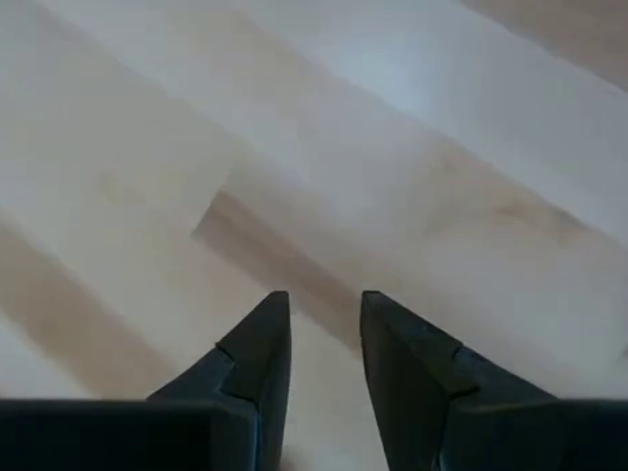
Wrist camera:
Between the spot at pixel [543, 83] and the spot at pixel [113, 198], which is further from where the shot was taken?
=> spot at pixel [113, 198]
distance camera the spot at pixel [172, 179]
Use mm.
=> 188
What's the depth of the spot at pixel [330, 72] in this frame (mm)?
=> 176
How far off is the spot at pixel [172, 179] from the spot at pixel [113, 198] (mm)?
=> 30
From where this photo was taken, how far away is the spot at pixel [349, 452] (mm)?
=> 177
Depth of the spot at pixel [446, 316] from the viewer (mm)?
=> 171
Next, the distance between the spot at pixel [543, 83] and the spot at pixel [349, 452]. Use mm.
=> 157
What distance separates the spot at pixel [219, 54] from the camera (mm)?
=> 184
